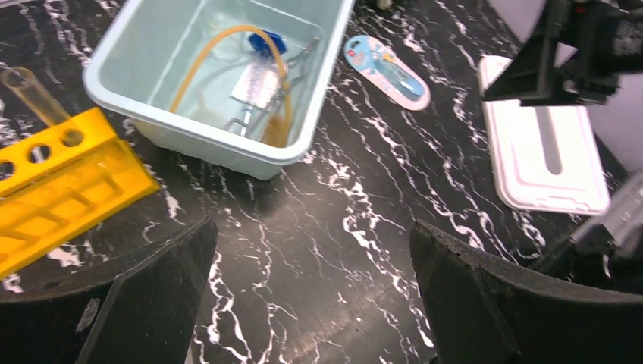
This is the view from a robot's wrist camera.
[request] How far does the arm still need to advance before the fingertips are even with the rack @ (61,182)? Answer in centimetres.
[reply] 13.9 cm.
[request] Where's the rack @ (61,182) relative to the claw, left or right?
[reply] Left.
